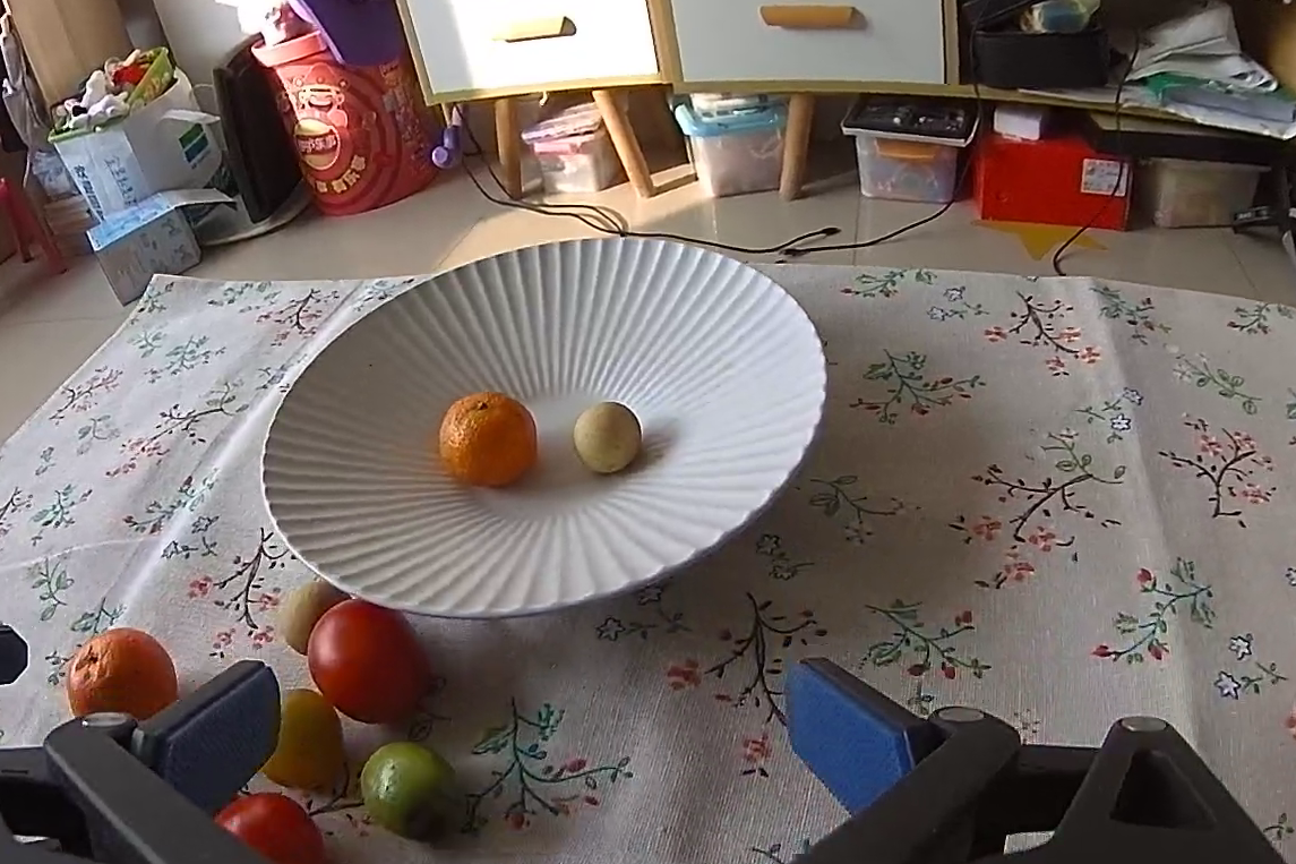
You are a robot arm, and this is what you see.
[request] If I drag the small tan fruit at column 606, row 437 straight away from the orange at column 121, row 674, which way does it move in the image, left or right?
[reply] right
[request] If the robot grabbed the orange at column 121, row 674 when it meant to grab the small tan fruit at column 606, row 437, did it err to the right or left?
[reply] left
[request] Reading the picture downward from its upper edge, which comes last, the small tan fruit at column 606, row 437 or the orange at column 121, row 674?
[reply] the orange
